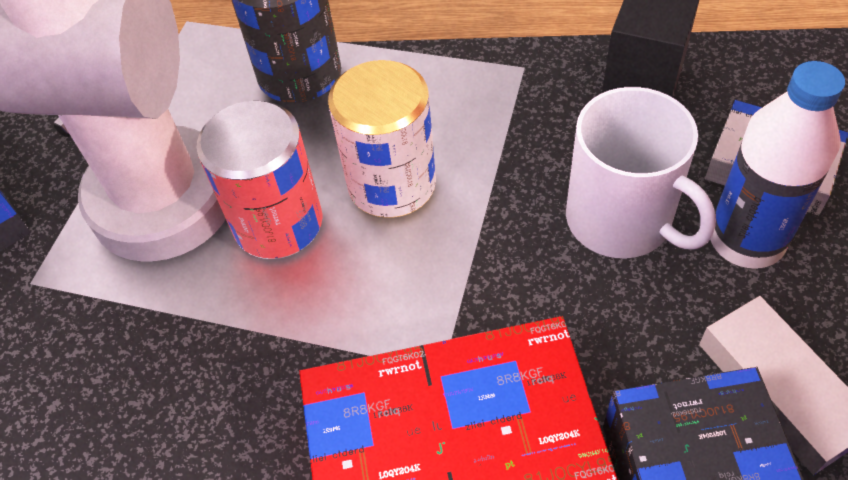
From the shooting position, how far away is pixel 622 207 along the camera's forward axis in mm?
602

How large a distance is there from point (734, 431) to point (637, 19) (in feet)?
1.13

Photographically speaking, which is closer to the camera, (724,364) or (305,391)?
(305,391)

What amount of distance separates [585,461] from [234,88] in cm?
47.5

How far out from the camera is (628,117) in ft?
2.10

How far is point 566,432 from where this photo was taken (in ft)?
1.71

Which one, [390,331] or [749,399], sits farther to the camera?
[390,331]

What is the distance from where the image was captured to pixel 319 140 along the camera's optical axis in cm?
74.1

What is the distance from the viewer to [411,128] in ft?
2.00

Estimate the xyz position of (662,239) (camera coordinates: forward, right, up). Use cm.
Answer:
(65.4, 18.4, 0.0)

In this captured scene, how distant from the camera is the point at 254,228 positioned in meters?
0.64

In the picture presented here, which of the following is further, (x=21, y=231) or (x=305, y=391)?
(x=21, y=231)

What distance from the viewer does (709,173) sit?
0.68m

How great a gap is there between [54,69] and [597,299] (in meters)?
0.41

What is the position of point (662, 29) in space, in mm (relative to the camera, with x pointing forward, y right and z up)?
(678, 191, 169)

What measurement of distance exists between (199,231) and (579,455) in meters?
0.34

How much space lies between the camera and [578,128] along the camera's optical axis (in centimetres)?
59.8

